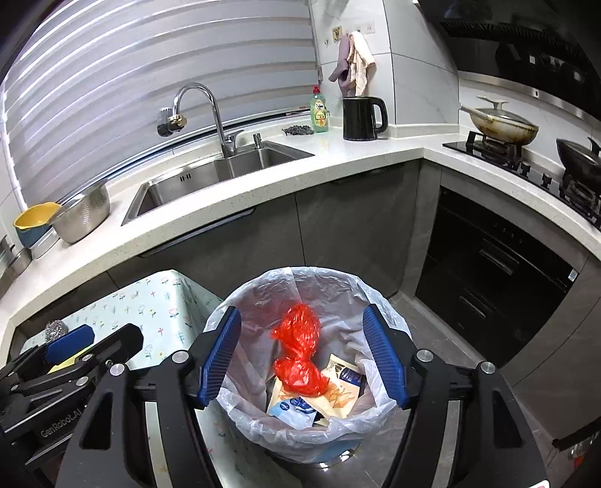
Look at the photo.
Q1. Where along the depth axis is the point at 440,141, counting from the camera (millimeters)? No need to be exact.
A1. 740 mm

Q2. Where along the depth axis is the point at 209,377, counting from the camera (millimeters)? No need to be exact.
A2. 72 mm

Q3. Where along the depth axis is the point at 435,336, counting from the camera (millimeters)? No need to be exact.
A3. 931 mm

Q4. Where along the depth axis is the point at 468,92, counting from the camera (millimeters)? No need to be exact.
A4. 746 mm

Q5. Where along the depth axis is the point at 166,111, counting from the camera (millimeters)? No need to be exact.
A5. 532 mm

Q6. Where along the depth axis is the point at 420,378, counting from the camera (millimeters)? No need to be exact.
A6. 67 mm

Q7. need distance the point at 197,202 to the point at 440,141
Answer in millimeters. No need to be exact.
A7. 900 mm

